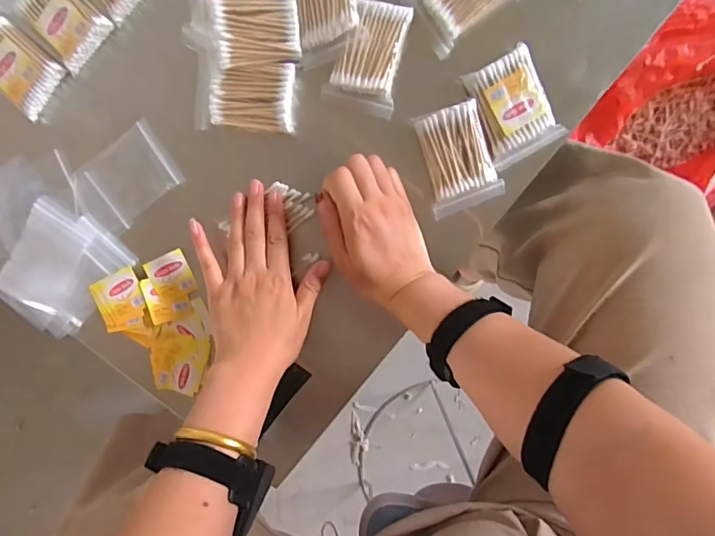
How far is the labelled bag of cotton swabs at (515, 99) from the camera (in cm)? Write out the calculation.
Opposite edges: (491, 62), (533, 153)
Actual span ≈ 8.9 cm
Apparent span = √((533 - 491)² + (153 - 62)²) = 100 px
Focal length ≈ 480 px
Distance = focal length · actual span / apparent span = 480 · 8.9 / 100 = 42.7 cm
